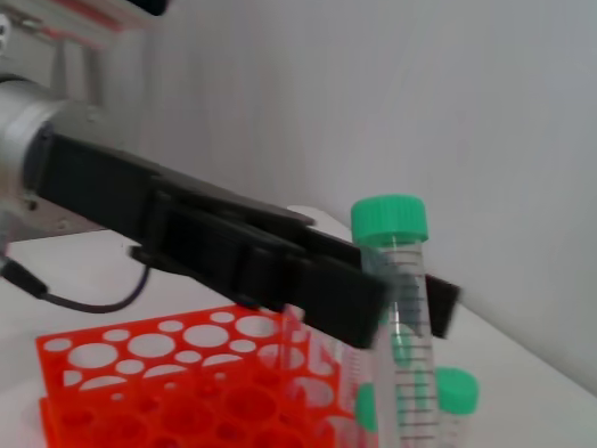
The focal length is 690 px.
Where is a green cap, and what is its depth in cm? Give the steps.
Pixel: (456, 384)
Edge pixels: (456, 368), (456, 414)
Size in pixels = 414 - 368 = 46 px
True size ≈ 2.0 cm
Depth = focal length · true size / size in pixels = 690 · 2.0 / 46 = 30.0 cm
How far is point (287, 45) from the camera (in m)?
0.806
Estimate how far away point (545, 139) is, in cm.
51.8
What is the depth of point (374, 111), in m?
0.686
